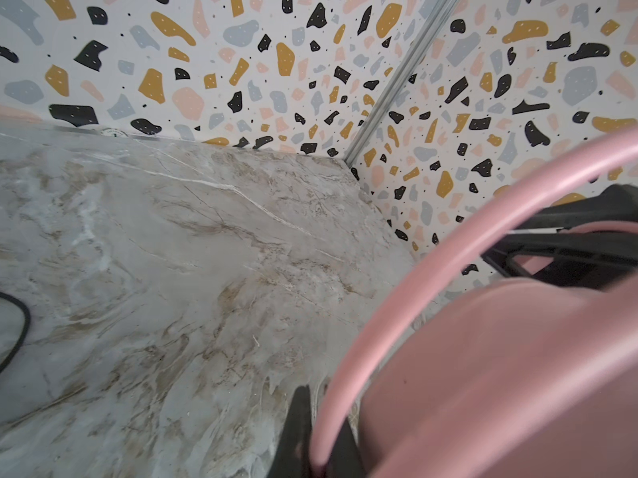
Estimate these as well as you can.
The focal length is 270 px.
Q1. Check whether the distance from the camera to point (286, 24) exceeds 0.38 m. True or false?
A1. True.

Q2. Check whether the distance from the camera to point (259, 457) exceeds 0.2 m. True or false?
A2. True.

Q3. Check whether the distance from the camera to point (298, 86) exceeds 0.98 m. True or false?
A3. False.

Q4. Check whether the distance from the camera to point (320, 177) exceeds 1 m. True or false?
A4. False.

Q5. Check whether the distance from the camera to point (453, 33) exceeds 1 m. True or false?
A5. False.

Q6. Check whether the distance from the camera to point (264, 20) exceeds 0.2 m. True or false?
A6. True.

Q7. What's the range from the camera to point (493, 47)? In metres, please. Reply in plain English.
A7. From the viewpoint of this photo, point (493, 47) is 0.603 m away.

